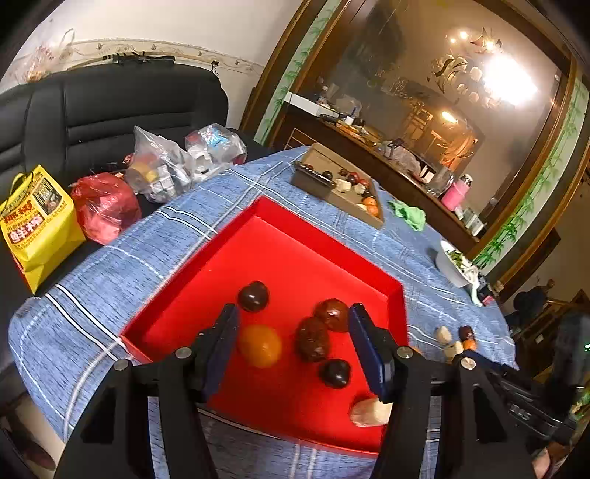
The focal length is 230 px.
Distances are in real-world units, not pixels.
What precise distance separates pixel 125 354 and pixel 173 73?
1111 mm

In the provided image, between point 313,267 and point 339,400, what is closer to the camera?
point 339,400

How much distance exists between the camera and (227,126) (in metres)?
1.35

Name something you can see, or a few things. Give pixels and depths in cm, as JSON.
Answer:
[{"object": "wrinkled dark date", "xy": [312, 340], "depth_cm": 18.0}, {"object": "brown fruit", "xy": [332, 314], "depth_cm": 21.0}, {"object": "red tray", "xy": [280, 240], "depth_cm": 28.8}, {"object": "cardboard box", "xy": [343, 188], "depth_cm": 49.9}, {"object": "white bowl", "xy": [455, 264], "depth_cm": 46.5}, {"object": "green cloth", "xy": [409, 216], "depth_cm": 62.4}]

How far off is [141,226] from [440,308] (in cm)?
47.8

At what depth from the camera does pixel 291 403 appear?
149mm

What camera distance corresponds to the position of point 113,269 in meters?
0.14

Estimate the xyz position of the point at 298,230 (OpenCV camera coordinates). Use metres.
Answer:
(0.005, -0.023, 0.296)

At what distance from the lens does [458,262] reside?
47.6 centimetres

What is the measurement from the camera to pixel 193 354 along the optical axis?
0.07m

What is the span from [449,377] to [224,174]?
1.225ft

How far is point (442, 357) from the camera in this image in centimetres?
26.7

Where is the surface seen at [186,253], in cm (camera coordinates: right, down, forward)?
(-10.2, 0.5, 19.8)

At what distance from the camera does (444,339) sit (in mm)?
281

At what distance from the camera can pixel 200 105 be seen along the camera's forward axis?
88.4 centimetres

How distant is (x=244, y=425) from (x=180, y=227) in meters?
0.20

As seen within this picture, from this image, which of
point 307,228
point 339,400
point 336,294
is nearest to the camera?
point 339,400

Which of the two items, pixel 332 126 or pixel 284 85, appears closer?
pixel 332 126
